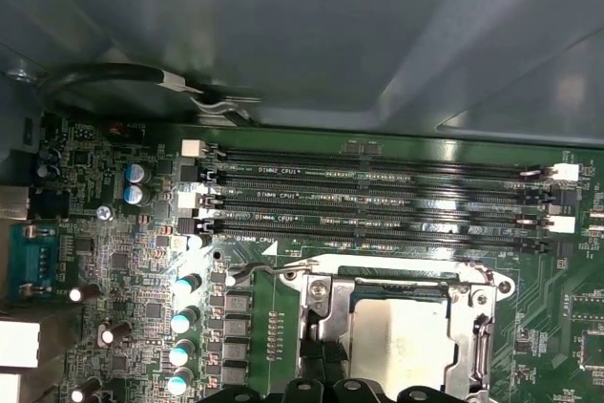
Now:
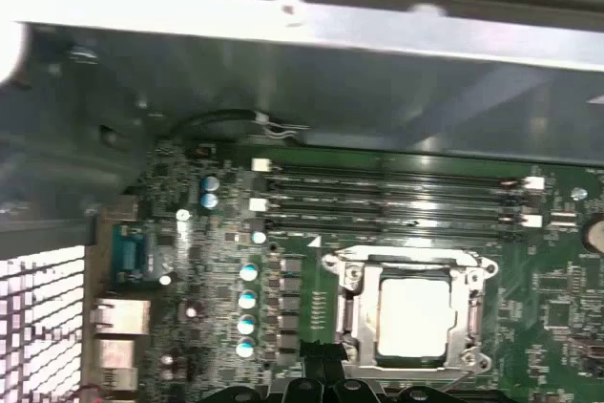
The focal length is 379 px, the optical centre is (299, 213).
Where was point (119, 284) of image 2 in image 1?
[23, 298]
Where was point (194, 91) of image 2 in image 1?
[29, 26]
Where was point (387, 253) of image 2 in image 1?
[365, 265]
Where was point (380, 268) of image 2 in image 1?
[353, 285]
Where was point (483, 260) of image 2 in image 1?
[494, 275]
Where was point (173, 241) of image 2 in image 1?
[93, 245]
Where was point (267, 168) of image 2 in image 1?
[199, 152]
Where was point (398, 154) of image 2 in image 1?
[380, 135]
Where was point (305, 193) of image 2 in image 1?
[258, 186]
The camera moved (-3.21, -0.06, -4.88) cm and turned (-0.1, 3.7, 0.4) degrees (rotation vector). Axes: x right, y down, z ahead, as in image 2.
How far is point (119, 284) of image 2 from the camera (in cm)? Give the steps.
In image 1: (23, 298)
Lens distortion: small
Corrected for the turn = (23, 298) rotated by (0.1, -3.7, -0.4) degrees = (-16, 304)
Disparity in x = -16 - 119 = -135 px
Pixels from centre = -16 - 299 = -315 px
Depth = (focal length × move right - pixels from centre × move ahead) / disparity = (379 × (-3.21) - (-315) × (-4.88)) / (-135) = (-1216.59 - 1537.2) / (-135) = -2753.79 / (-135) = 20.4 cm
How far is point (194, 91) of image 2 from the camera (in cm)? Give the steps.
In image 1: (29, 26)
Lens distortion: small
Corrected for the turn = (29, 26) rotated by (0.1, -3.7, -0.4) degrees = (-11, 18)
Disparity in x = -11 - 194 = -205 px
Pixels from centre = -11 - 299 = -310 px
Depth = (focal length × move right - pixels from centre × move ahead) / disparity = (379 × (-3.21) - (-310) × (-4.88)) / (-205) = (-1216.59 - 1512.8) / (-205) = -2729.39 / (-205) = 13.3 cm
